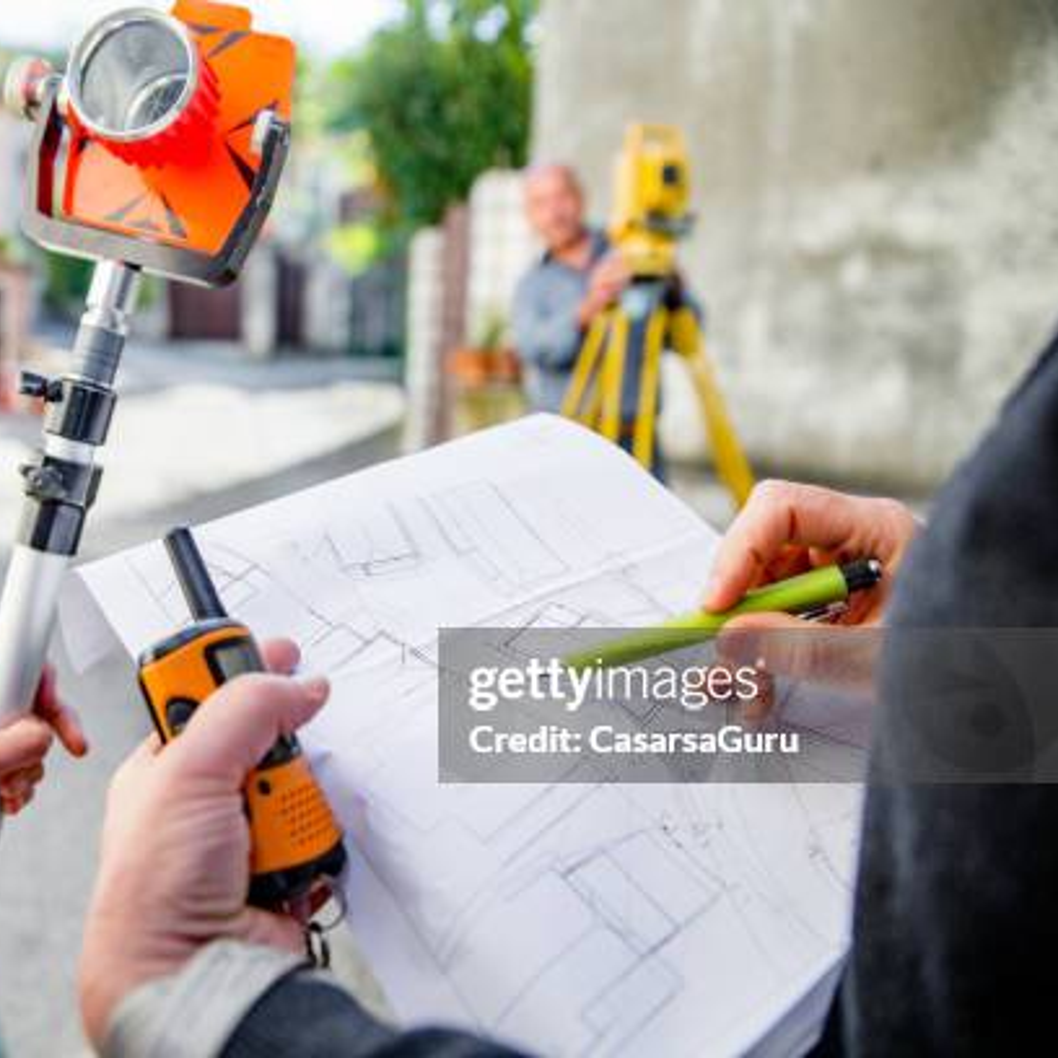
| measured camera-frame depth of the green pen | 774 mm. |
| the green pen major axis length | 152 mm. |
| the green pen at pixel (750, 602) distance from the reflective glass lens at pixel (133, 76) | 373 mm. |
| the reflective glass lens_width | 55 mm. |
